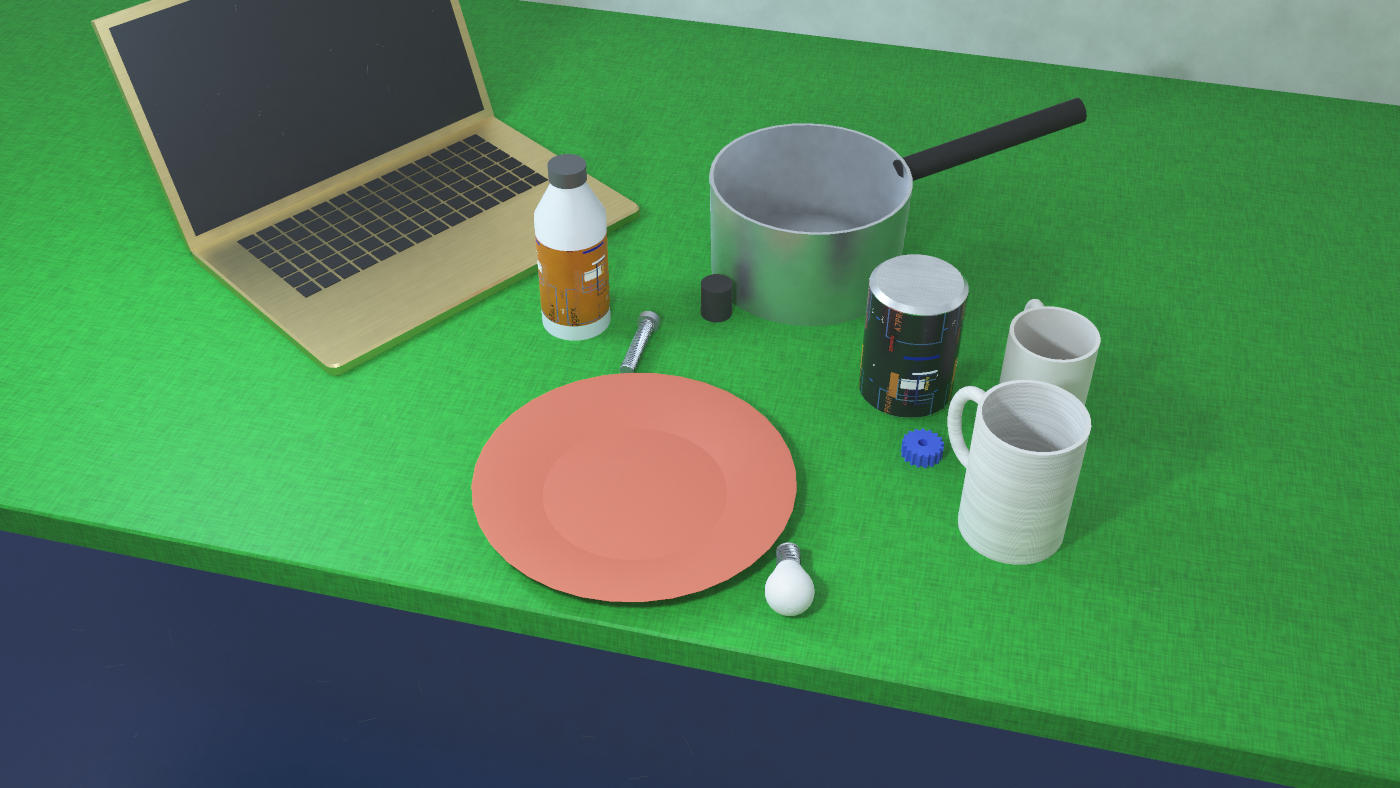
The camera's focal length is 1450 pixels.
I need to know: is the bolt at pixel (640, 340) nearer the camera than the mug at pixel (1015, 481) is? Reply YES or NO. Answer: NO
Who's closer to the camera, the spot at pixel (1017, 69) or the cylinder at pixel (716, 298)? Answer: cylinder at pixel (716, 298)
From where this photo was taken, how far away is the can at pixel (912, 335) in m? Digits only. Answer: 1.07
From the camera's point of view, which is nearer: the spot at pixel (145, 127) or the spot at pixel (284, 687)? Answer: spot at pixel (145, 127)
is the spot at pixel (558, 742) closer than 3 meters to the camera
Reply YES or NO. Answer: YES
